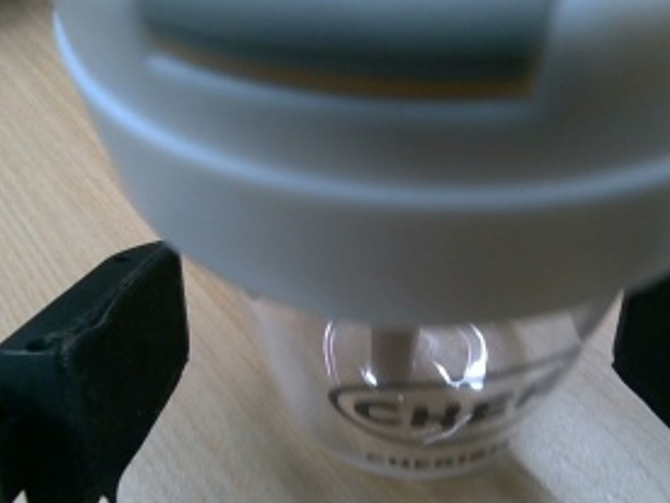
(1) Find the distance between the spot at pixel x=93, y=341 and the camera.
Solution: ~2.6 inches.
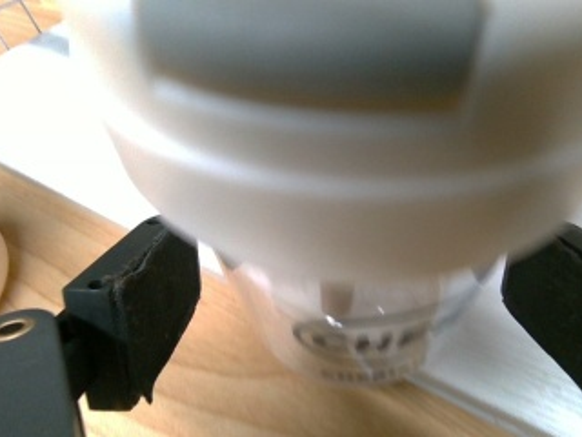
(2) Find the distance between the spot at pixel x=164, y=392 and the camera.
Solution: ~5.6 inches.
